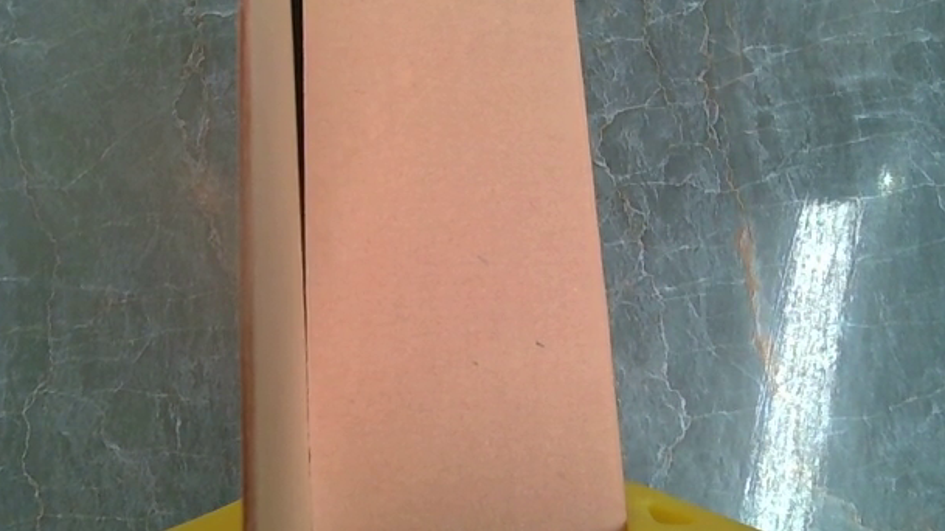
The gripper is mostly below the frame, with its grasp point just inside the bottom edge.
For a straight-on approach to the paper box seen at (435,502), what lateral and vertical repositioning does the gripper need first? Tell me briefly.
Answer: Jog 0.004m to the left and 0.017m up.
